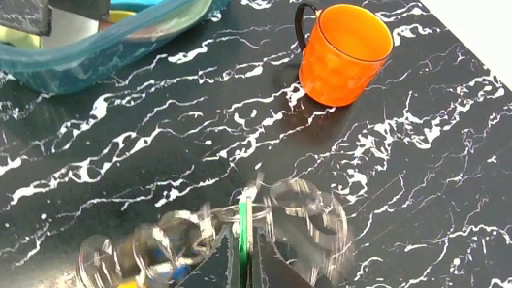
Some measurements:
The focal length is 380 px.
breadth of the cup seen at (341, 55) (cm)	9.5
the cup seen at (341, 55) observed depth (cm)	39.4
